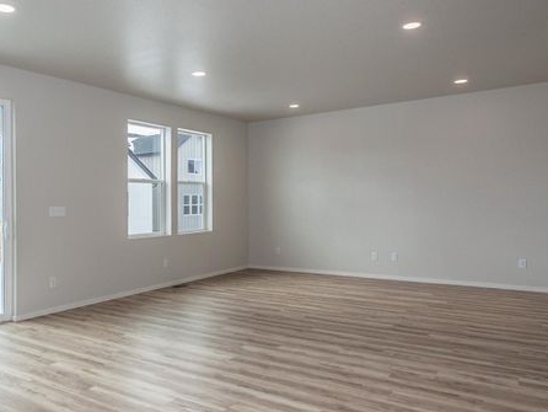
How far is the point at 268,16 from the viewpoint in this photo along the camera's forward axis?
376 centimetres

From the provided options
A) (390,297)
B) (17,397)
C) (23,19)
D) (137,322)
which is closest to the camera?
(17,397)

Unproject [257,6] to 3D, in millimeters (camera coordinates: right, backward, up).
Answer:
(-132, -3554, 1390)

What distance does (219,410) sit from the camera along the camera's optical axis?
2.78 m

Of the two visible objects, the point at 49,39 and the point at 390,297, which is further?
the point at 390,297

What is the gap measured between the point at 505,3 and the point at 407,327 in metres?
2.74

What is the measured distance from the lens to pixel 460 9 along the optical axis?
150 inches

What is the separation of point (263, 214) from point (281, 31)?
15.7 ft

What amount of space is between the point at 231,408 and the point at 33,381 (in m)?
1.37

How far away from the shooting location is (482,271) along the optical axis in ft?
22.9

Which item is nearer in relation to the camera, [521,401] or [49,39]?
[521,401]

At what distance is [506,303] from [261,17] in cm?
423

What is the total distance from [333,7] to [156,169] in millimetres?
3935

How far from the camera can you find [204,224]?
7.79m

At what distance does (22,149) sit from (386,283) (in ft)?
16.5

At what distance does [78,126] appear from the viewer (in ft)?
18.0

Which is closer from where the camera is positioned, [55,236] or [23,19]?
[23,19]

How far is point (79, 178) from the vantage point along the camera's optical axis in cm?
549

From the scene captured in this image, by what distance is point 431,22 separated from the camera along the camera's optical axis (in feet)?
13.4

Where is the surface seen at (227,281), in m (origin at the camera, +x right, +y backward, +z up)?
(-0.71, -7.34, -1.12)

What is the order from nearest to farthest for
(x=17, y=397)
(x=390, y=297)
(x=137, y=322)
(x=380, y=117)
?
1. (x=17, y=397)
2. (x=137, y=322)
3. (x=390, y=297)
4. (x=380, y=117)

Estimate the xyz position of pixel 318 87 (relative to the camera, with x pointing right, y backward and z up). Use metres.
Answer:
(0.51, -6.24, 1.43)

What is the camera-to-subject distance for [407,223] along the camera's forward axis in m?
7.44
